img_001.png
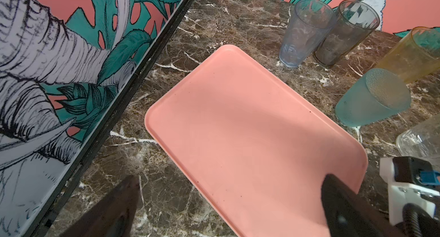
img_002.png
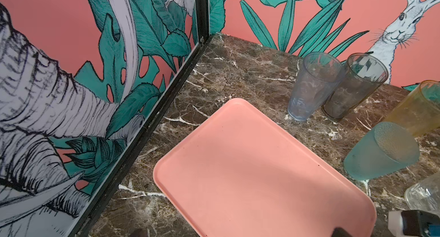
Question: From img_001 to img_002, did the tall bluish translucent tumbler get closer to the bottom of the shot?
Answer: Yes.

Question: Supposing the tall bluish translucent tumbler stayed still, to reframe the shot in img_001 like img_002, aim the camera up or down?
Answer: Up.

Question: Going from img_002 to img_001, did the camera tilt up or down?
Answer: Down.

